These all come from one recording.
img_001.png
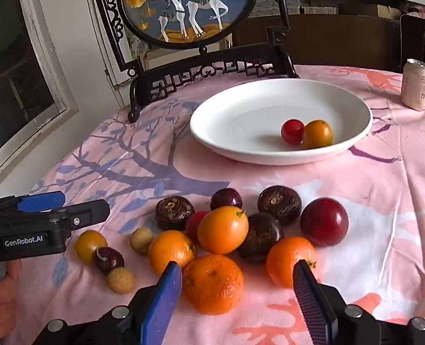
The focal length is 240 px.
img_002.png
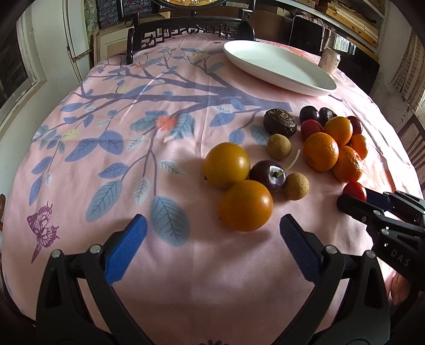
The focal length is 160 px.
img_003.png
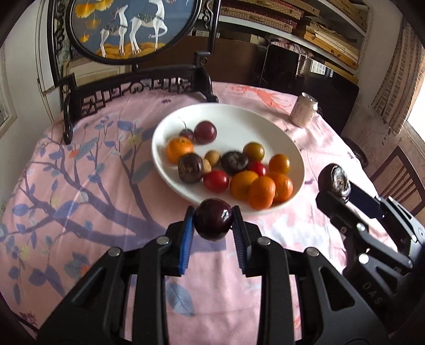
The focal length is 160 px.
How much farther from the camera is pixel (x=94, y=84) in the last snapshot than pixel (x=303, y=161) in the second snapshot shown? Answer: 102 millimeters.
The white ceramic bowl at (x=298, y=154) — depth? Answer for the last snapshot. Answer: Around 269 millimeters.
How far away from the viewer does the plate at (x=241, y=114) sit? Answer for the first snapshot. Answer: Around 382 millimeters.
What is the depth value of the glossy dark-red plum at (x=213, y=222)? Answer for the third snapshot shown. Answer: Around 102 millimeters.
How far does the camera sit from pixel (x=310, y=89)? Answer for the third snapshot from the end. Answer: Around 377 millimeters.
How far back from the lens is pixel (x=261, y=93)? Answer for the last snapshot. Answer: Around 527 millimeters.
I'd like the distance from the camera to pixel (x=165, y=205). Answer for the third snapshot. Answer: Around 200 millimeters.
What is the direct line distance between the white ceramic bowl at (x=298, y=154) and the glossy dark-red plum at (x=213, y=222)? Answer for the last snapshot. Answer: Around 236 millimeters.
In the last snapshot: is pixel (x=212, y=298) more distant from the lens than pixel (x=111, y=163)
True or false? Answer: False.
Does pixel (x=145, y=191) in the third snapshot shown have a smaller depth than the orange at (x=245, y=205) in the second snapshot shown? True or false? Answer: False.
